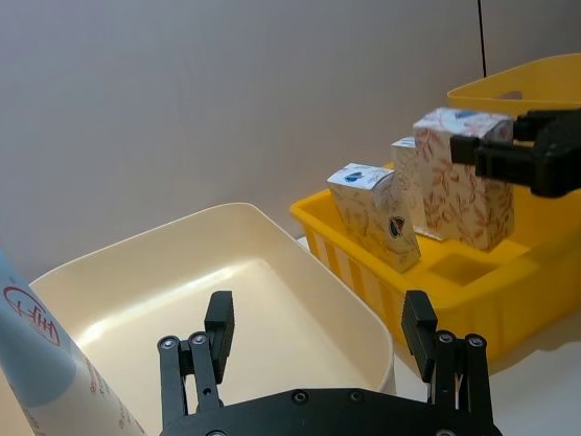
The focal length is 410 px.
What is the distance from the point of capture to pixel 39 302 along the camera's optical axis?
0.22 m

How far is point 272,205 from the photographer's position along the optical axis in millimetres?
511

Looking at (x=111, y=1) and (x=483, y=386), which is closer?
(x=483, y=386)

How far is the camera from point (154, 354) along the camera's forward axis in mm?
388

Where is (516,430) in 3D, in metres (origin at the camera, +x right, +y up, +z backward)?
(0.130, -0.122, -0.227)

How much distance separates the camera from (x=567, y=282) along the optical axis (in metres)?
0.27

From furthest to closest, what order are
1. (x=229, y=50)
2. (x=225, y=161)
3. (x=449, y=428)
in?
(x=225, y=161), (x=229, y=50), (x=449, y=428)

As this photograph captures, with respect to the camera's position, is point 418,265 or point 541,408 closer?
point 541,408

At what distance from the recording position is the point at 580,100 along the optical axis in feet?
1.79

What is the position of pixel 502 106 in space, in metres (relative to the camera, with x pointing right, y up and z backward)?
(0.224, 0.119, -0.428)

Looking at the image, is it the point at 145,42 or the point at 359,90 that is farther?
the point at 359,90

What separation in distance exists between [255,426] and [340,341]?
0.20m

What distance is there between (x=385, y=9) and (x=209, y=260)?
0.36 meters

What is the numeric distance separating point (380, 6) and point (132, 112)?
0.31 meters

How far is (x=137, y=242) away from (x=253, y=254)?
129mm

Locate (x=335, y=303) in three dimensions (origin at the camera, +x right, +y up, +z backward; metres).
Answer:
(0.032, -0.060, -0.286)

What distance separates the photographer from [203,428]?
115mm

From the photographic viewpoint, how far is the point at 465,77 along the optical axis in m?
0.56

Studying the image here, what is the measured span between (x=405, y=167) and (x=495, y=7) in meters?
0.30

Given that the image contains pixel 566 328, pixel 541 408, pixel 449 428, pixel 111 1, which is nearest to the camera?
pixel 449 428

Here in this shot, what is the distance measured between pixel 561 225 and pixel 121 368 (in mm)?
405

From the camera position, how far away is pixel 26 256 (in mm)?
432

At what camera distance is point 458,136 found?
26.2 cm
